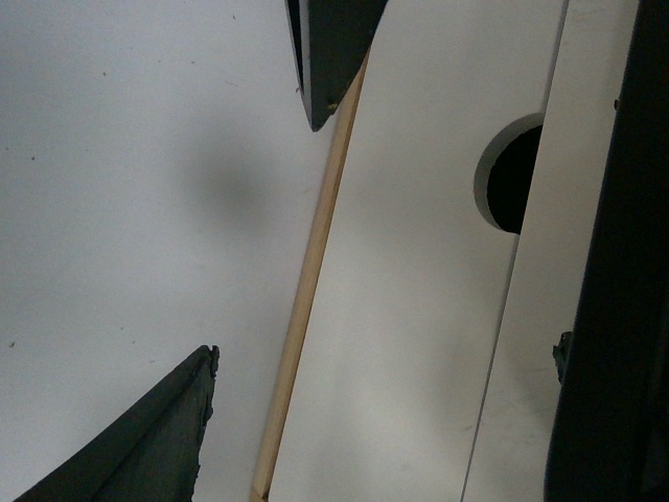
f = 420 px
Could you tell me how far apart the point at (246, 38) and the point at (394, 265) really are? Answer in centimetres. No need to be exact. 13 cm.
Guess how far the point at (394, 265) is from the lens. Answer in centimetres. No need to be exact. 17 cm.
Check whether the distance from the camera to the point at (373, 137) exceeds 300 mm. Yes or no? No.
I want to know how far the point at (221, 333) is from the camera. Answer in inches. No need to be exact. 8 in.
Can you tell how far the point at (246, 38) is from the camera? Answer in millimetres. 203 mm.
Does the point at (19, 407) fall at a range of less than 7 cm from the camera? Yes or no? No.
